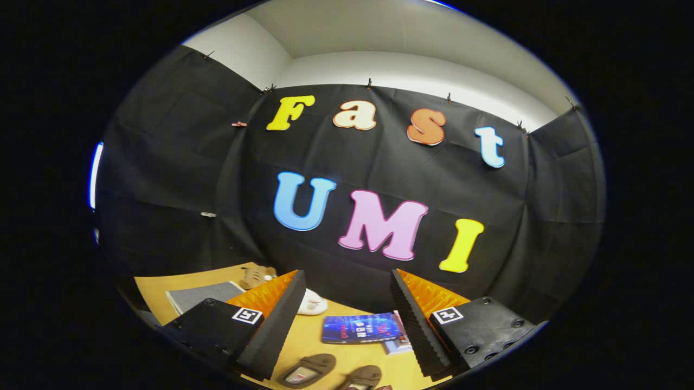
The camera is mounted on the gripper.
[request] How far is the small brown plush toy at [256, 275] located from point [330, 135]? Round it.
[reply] The small brown plush toy at [256, 275] and point [330, 135] sit about 89 centimetres from each other.
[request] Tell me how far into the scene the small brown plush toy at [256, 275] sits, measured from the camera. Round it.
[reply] In this image, the depth of the small brown plush toy at [256, 275] is roughly 67 centimetres.
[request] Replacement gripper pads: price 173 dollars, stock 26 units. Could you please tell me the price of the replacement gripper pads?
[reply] The replacement gripper pads cost 173 dollars.
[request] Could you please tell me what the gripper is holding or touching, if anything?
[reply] Nothing; its jaws are open.
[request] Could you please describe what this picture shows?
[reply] A fisheye view shows a two-jawed gripper over a wooden table with a few items on it, in front of a black curtain decorated with colourful letters.
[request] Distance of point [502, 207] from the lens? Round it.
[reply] The depth of point [502, 207] is 68 centimetres.
